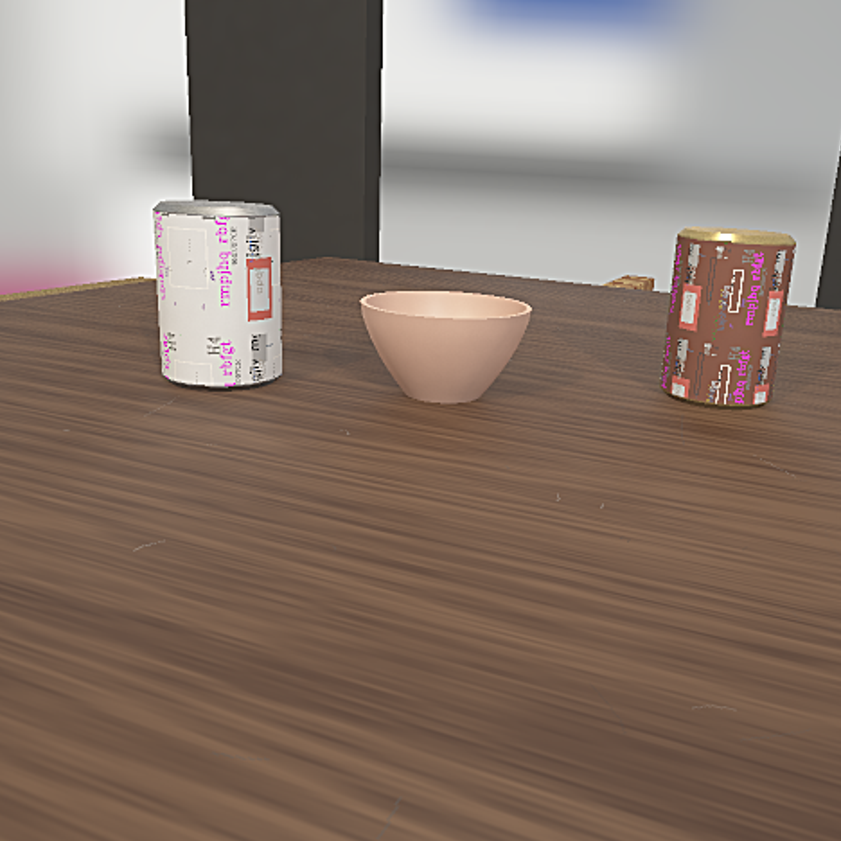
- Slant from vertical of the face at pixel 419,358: 27°
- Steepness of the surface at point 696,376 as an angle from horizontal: 90°
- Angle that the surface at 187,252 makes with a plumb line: 0°
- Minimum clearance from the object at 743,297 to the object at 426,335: 0.095m
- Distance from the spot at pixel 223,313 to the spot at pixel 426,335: 0.124m
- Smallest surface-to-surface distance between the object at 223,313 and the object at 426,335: 0.053m
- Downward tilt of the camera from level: 17°
